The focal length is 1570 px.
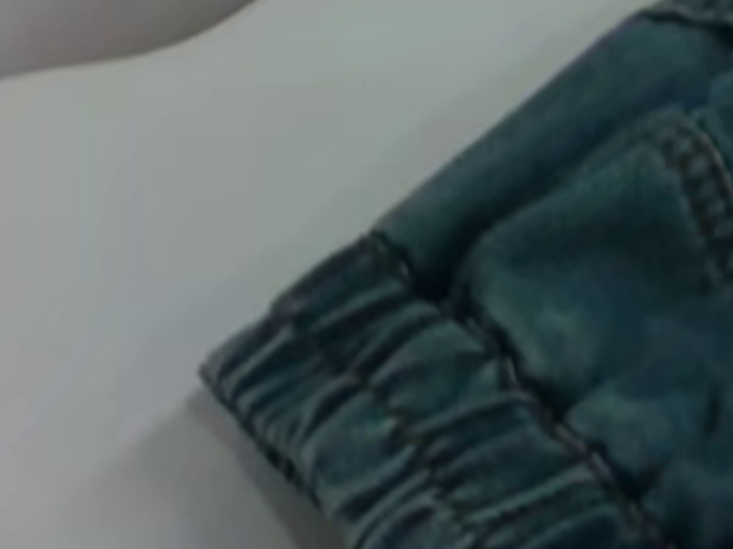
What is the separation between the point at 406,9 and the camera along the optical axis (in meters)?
0.385

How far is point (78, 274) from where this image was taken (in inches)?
13.40

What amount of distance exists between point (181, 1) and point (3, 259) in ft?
0.304

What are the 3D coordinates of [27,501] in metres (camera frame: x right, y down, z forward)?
(-0.066, 0.044, 0.306)

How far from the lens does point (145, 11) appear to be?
0.392 meters

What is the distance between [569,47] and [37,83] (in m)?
0.127

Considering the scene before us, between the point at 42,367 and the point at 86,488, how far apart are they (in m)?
0.031

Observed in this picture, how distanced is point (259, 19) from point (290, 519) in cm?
13.8

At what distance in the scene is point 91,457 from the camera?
12.32 inches

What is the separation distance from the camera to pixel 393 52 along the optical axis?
37.7 cm

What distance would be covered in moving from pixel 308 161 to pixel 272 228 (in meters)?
0.021

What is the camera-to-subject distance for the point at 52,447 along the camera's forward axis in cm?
31.4

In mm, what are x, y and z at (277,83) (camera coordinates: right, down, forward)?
(-21, -46, 372)

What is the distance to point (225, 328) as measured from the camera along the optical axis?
0.331 m

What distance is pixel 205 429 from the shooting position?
317 mm

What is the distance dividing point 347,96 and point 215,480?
10.5 centimetres

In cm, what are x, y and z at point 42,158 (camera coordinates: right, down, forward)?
(-7.5, -2.7, 36.0)

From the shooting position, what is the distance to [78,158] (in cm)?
36.0
